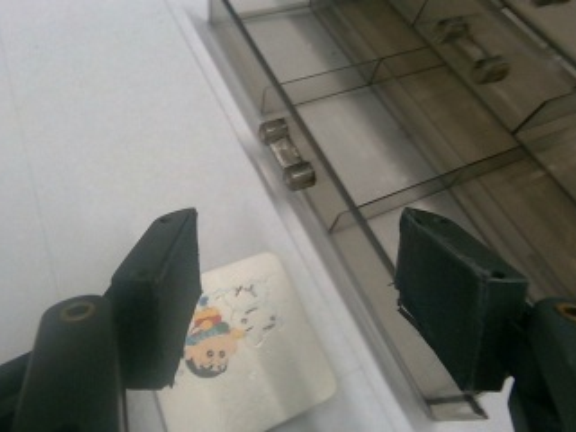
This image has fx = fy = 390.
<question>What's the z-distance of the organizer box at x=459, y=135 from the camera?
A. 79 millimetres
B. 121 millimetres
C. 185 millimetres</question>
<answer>C</answer>
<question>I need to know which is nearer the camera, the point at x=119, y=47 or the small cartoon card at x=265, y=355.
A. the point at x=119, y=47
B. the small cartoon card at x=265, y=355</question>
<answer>B</answer>
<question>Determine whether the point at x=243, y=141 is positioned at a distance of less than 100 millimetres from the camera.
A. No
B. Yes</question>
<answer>A</answer>
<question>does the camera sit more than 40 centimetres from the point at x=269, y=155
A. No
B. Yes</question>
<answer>A</answer>
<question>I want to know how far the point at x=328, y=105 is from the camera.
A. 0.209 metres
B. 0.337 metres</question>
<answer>A</answer>
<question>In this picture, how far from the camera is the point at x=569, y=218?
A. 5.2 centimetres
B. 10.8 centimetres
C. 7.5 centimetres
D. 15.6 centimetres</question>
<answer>D</answer>
